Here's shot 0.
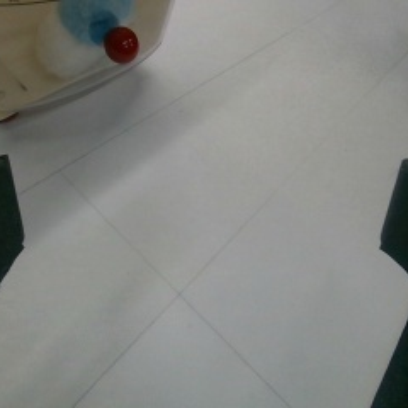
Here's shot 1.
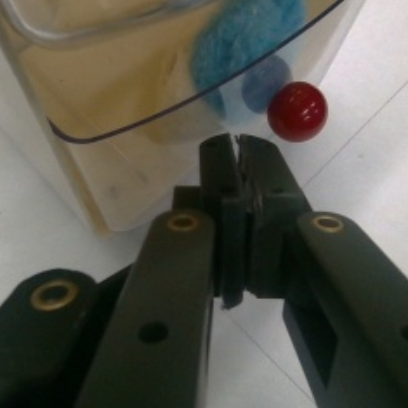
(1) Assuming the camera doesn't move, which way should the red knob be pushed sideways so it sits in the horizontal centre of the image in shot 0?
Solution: right
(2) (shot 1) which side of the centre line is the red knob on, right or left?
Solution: right
